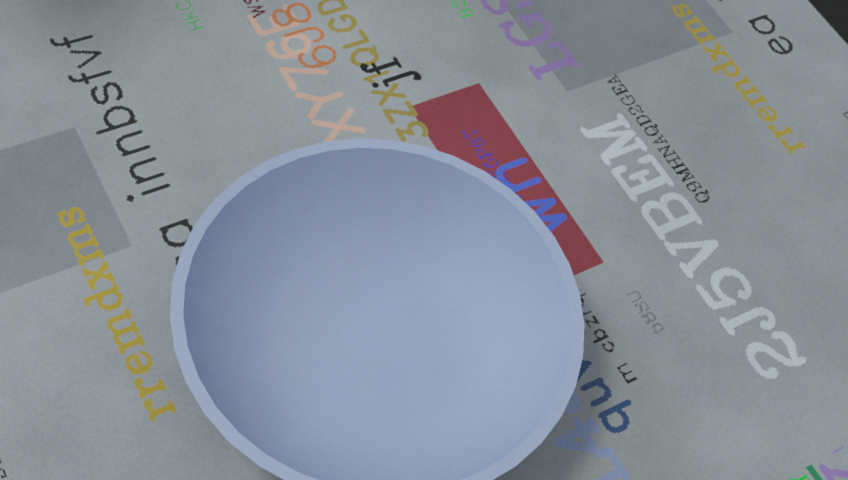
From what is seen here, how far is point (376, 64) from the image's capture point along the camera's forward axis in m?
0.345

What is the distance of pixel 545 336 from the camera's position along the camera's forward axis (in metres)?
0.283

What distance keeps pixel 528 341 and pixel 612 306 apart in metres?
0.036

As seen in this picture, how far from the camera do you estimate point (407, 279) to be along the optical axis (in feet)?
0.990

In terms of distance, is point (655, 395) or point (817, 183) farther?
point (817, 183)

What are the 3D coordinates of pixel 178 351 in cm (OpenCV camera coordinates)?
(-5.5, 2.5, 25.7)

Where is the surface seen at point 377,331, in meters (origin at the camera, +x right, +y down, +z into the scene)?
(-0.012, 0.023, 0.292)

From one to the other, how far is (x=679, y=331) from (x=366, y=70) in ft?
0.392

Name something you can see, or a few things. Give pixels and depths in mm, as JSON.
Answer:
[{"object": "bowl", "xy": [376, 316], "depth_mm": 294}]

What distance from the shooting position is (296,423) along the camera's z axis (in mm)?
274

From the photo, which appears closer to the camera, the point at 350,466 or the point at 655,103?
the point at 350,466

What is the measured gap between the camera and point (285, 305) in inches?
11.50

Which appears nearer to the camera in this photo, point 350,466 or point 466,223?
point 350,466

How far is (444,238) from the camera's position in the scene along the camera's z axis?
303 mm

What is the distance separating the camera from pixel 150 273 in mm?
296

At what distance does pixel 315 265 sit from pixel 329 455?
0.054 m

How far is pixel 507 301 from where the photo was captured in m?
0.295

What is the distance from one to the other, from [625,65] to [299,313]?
0.139 meters
